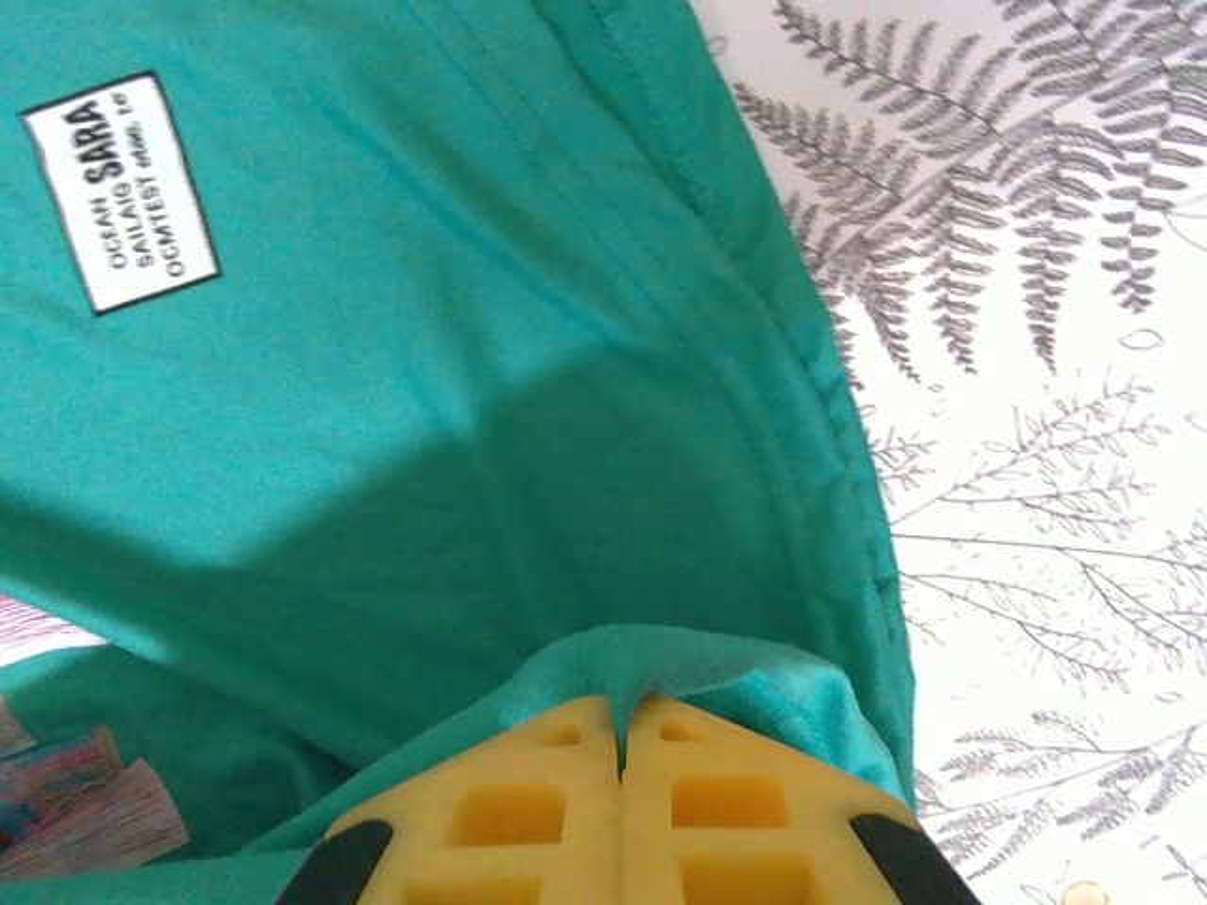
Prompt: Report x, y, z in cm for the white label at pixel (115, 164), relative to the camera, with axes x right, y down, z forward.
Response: (-11.5, -6.7, 17.0)

